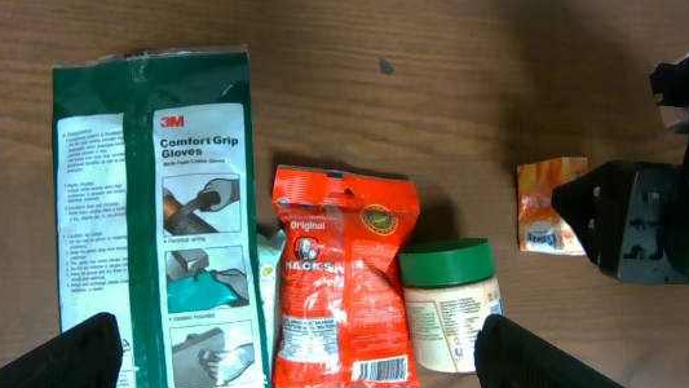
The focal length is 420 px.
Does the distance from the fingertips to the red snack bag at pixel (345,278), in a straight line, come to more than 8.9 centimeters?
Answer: yes
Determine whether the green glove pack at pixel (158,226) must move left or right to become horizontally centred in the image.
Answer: right
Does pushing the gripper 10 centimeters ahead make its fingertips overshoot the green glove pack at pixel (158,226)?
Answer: no
